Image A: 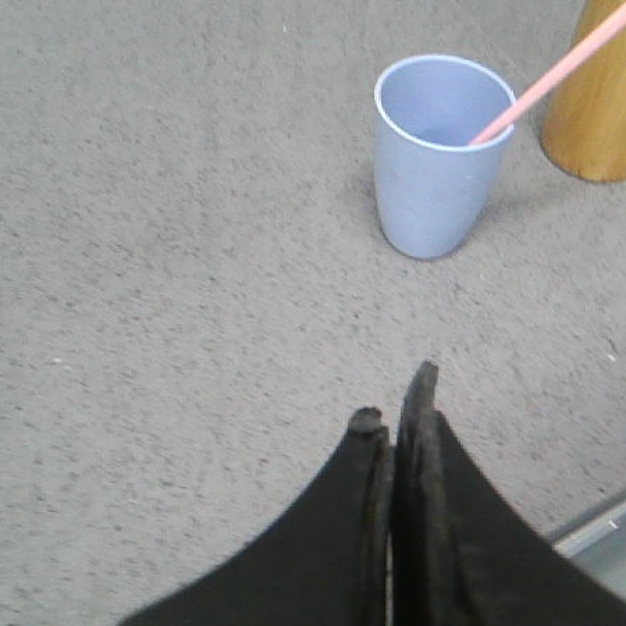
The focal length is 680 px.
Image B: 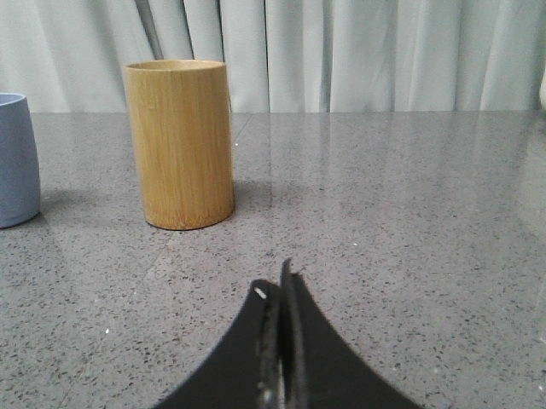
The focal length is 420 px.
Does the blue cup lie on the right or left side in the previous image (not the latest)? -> Right
